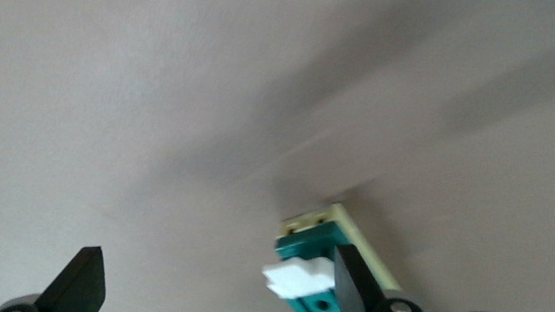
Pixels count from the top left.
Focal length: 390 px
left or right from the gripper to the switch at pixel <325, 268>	right
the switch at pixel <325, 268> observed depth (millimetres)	214
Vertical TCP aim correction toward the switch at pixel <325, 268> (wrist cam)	down
